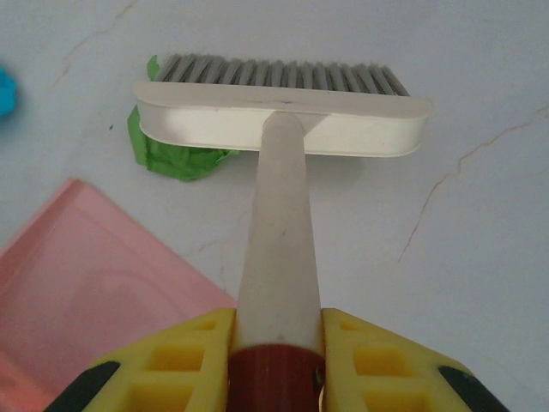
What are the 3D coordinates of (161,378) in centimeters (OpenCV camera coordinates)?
(-2.1, 3.2, 6.3)

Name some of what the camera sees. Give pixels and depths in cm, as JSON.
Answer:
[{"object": "small brush", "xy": [282, 120], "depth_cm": 15.6}, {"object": "green paper scrap", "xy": [176, 154], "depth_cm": 22.0}]

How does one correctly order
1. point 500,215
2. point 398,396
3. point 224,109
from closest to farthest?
point 398,396 → point 224,109 → point 500,215

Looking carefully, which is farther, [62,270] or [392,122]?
[62,270]

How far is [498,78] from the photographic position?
25.2cm

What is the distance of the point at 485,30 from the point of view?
25.4 cm

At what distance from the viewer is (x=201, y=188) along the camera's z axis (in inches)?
9.06

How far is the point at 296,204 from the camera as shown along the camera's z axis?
112 millimetres

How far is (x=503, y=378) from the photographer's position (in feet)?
0.763

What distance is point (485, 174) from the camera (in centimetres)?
24.4

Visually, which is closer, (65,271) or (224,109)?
(224,109)

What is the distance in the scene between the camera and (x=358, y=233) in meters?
0.235

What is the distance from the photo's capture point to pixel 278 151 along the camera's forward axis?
5.31 inches

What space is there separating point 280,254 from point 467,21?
0.264m

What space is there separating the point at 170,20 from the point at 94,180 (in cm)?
12.5

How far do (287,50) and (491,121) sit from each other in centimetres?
16.0

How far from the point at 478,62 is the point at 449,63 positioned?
0.023m

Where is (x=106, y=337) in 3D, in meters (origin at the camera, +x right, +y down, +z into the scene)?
(-0.108, 0.086, 0.218)
